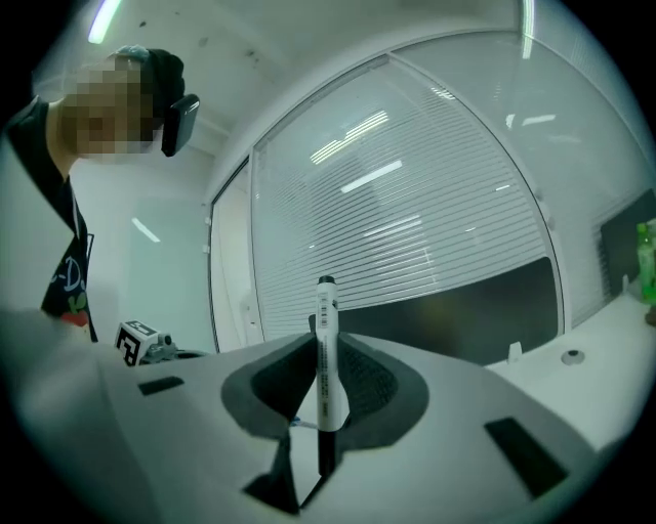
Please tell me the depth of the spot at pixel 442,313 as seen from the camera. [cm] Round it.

34cm.

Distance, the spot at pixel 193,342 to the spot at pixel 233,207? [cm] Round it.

185cm.

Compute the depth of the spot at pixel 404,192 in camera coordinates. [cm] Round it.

46cm.

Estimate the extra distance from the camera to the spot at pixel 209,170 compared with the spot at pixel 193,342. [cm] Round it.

56cm.

